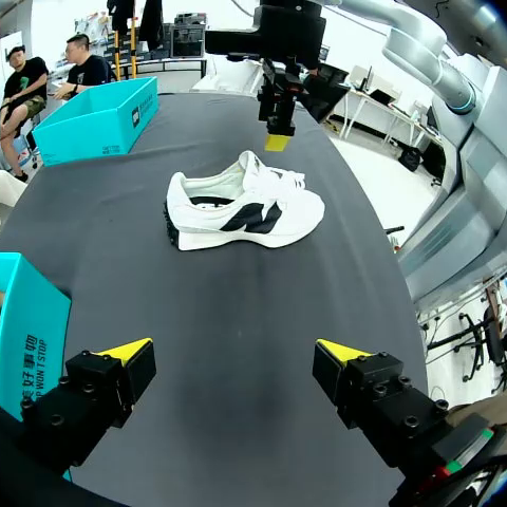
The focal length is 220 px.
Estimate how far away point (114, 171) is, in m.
0.451
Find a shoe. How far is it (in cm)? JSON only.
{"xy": [243, 204], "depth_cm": 31.7}
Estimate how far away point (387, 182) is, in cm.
209.0
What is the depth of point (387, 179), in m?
2.131
